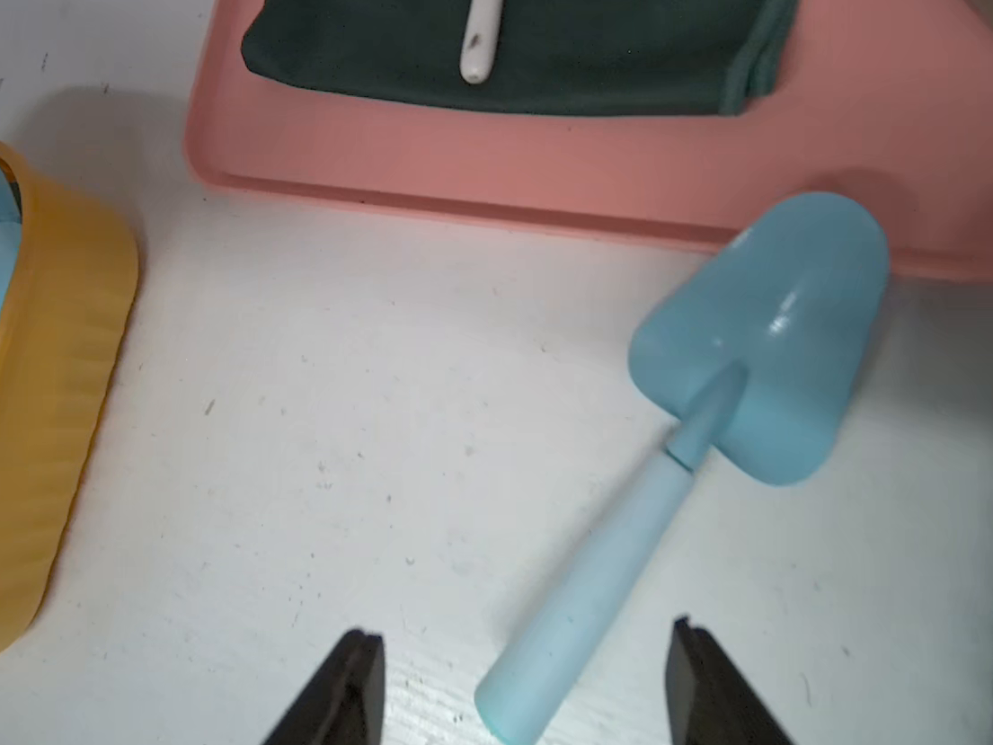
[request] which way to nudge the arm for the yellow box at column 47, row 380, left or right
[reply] Left.
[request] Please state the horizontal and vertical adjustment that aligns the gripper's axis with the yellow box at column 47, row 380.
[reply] Left: 21.7 cm, down: 6.0 cm.
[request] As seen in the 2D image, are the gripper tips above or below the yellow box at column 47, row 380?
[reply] Below.
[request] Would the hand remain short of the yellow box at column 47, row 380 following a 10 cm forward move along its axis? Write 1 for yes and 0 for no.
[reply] 1
